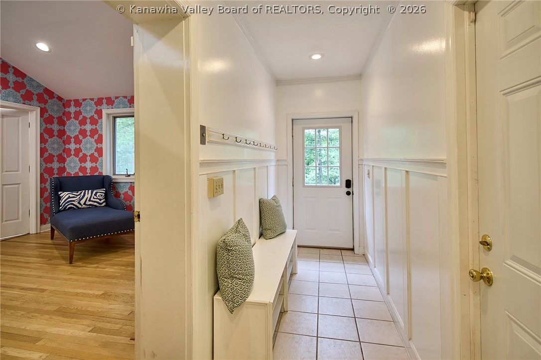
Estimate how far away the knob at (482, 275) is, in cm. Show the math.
Edges: (468, 271), (493, 279)
Real size ≈ 10.5 cm
Size in pixels = sqrt((493 - 468)^2 + (279 - 271)^2) = 26 px
Focal length ≈ 260 px
Distance from the camera = focal length * real size / size in pixels = 260 * 10.5 / 26 = 105.0 cm
